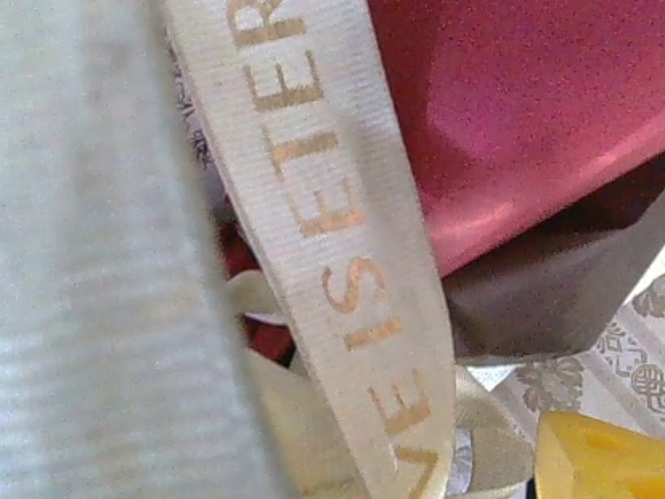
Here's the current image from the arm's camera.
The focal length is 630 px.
| point 424,397 distance from lens (centimetres) | 9 |
| depth at the lettered ribbon at 334,199 (centimetres) | 8 |
| est. distance point 585,12 to the lettered ribbon at 334,199 (centimetres) | 4 |
| camera distance point 493,297 minus point 548,201 (centimetres) | 2 |
| point 423,352 distance to camera (centimetres) | 9 |
| point 383,424 depth (centimetres) | 9 |
| point 585,12 range from camera (centimetres) | 7 |
